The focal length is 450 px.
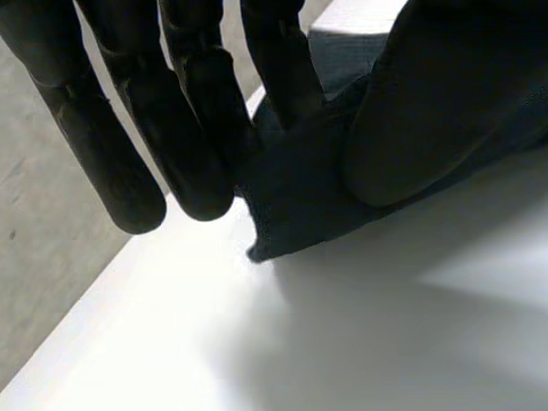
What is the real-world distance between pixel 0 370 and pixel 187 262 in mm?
266

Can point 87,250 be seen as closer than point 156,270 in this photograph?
No

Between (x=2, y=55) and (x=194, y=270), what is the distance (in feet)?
1.059

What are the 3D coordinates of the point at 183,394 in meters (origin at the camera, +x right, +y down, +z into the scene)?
(-0.054, 0.113, 0.260)

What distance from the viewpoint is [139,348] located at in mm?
324

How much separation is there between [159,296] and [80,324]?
0.132 meters

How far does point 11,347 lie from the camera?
0.461 meters

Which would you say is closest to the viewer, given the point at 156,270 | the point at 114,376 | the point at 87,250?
the point at 114,376

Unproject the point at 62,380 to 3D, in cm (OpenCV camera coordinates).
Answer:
(-18.2, 15.1, 36.9)

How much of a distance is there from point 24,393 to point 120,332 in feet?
0.468

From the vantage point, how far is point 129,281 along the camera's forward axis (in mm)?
423

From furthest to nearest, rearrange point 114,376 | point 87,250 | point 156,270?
1. point 87,250
2. point 156,270
3. point 114,376

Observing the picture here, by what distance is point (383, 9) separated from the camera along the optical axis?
0.445m

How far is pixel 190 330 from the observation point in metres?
0.302

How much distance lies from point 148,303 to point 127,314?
2.7 cm

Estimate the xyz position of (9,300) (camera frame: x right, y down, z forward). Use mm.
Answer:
(-284, 102, 462)

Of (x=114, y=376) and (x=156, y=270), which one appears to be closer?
(x=114, y=376)

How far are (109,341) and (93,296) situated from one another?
0.125m

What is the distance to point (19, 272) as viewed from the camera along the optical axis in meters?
0.467

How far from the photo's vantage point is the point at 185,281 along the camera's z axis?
0.353 metres

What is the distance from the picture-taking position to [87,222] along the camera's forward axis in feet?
1.654

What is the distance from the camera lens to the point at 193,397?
9.91 inches
